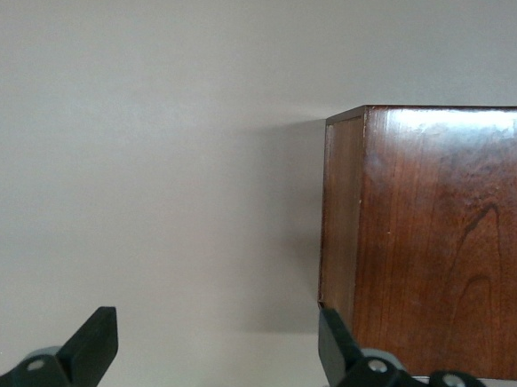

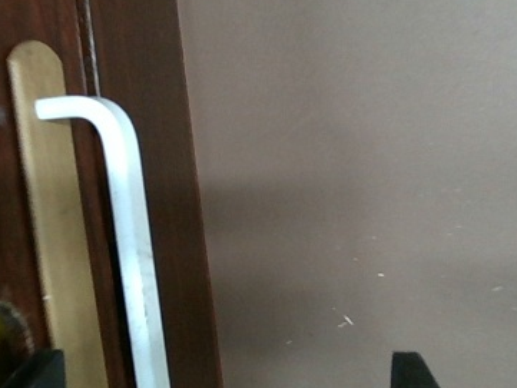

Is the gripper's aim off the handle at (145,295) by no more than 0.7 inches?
Nope.
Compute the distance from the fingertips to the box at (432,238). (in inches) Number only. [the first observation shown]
13.8
